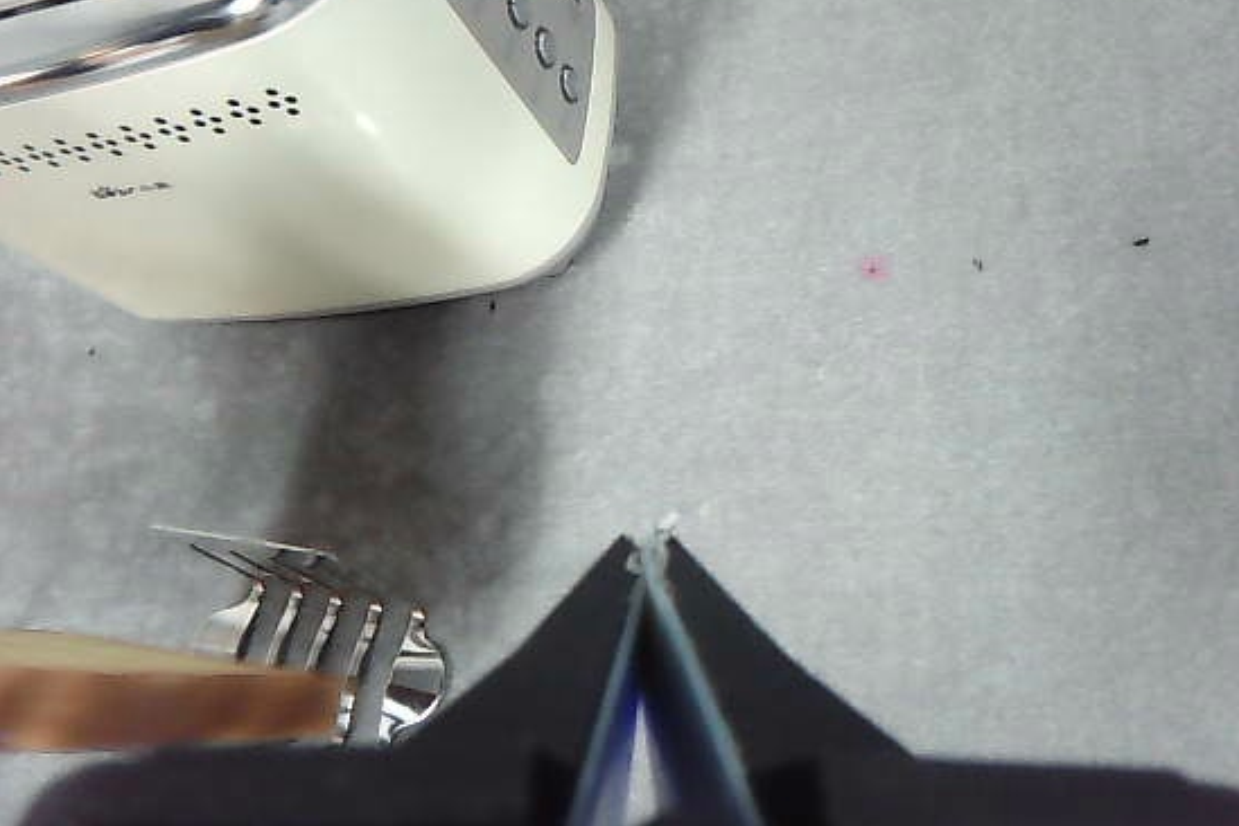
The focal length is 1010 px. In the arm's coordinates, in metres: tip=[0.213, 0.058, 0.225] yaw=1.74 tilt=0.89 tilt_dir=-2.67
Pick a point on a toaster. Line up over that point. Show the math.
Toaster: pixel (262, 68)
Going straight down, the gripper lands at: (894, 739)
Error right in the image ≈ -0.132 m
Error up in the image ≈ 0.160 m
Image right, in the arm's axes = (cos(yaw), sin(yaw)) = (cos(1.74), sin(1.74)) = (-0.168, 0.986)
Image up, in the arm's axes = (-sin(yaw), cos(yaw)) = (-0.986, -0.168)
Move = error right × image right + error up × image up = -0.132 × (-0.168, 0.986) + 0.160 × (-0.986, -0.168) = (-0.136, -0.157) m
New position = tip + move = (0.213, 0.058) + (-0.136, -0.157) = (0.077, -0.099) m
Distance to move = √((-0.136)² + (-0.157)²) = 0.208 m
Lined up to begin with (within 0.02 m)? 0.208 ≥ 0.02, so no
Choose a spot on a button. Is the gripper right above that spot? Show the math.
Button: pixel (517, 7)
Going straight down, the gripper lands at: (894, 739)
Error right in the image ≈ -0.086 m
Error up in the image ≈ 0.220 m
Image right, in the arm's axes = (cos(yaw), sin(yaw)) = (cos(1.74), sin(1.74)) = (-0.168, 0.986)
Image up, in the arm's axes = (-sin(yaw), cos(yaw)) = (-0.986, -0.168)
Move = error right × image right + error up × image up = -0.086 × (-0.168, 0.986) + 0.220 × (-0.986, -0.168) = (-0.202, -0.122) m
New position = tip + move = (0.213, 0.058) + (-0.202, -0.122) = (0.011, -0.064) m
Distance to move = √((-0.202)² + (-0.122)²) = 0.236 m
Lined up (within 0.02 m)? 0.236 ≥ 0.02, so no
